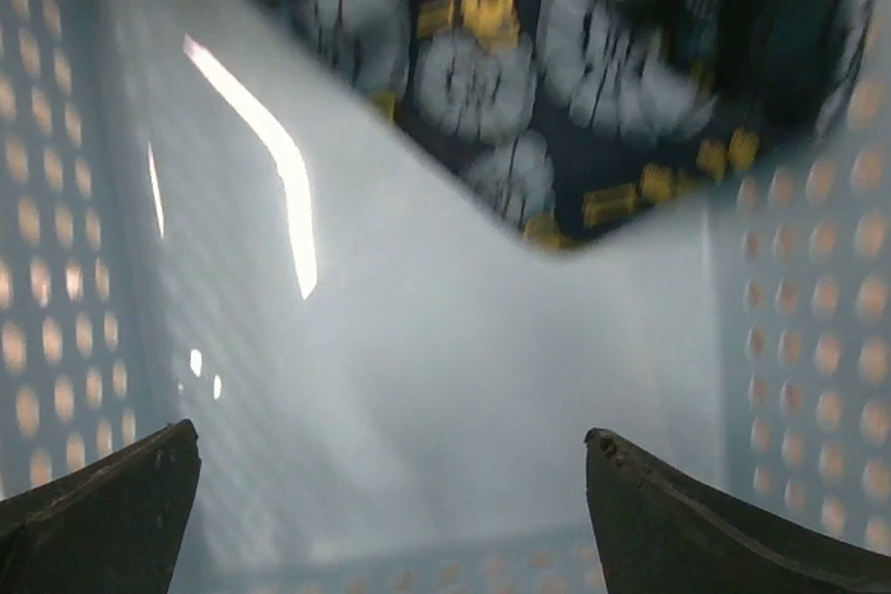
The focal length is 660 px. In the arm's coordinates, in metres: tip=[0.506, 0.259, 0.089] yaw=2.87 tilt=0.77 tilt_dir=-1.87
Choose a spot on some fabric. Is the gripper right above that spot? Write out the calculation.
Fabric: at (590, 105)
Spot straight below the gripper: (389, 394)
Offset right in the picture ≈ 0.061 m
Offset up in the picture ≈ 0.091 m
Picture right, in the arm's axes = (cos(yaw), sin(yaw)) = (cos(2.87), sin(2.87)) = (-0.963, 0.268)
Picture up, in the arm's axes = (-sin(yaw), cos(yaw)) = (-0.268, -0.963)
Move = offset right * picture right + offset up * picture up = 0.061 * (-0.963, 0.268) + 0.091 * (-0.268, -0.963) = (-0.083, -0.071) m
Target = tip + move = (0.506, 0.259) + (-0.083, -0.071) = (0.423, 0.188) m
Length of the move = sqrt((-0.083)^2 + (-0.071)^2) = 0.109 m
Lined up (within 0.02 m)? 0.109 >= 0.02, so no
